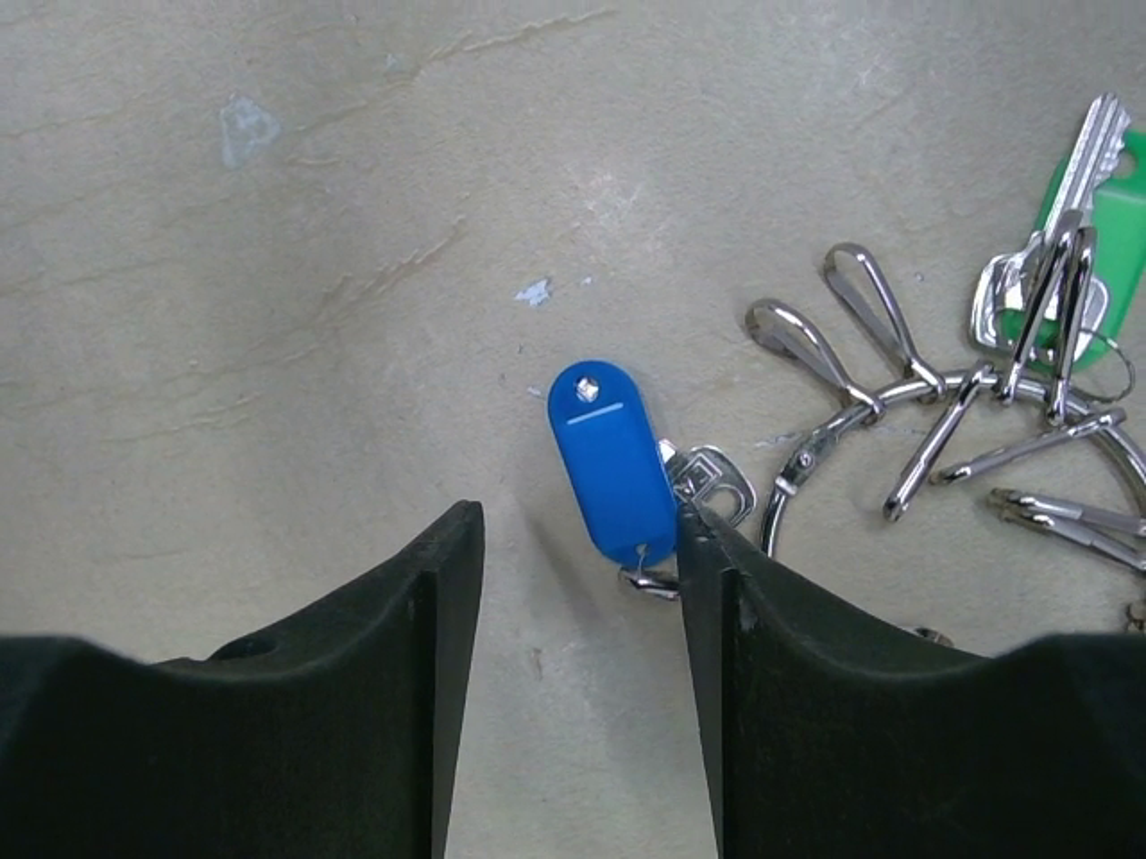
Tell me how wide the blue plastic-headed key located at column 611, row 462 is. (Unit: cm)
2.1 centimetres
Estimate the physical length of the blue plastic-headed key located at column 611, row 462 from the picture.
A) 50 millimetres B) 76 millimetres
A
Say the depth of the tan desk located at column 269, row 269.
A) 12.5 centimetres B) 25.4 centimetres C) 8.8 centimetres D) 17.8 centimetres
D
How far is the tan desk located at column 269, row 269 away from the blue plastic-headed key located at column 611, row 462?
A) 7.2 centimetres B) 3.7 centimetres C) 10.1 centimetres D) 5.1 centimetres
C
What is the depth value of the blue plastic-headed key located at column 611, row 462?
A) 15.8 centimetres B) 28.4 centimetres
A
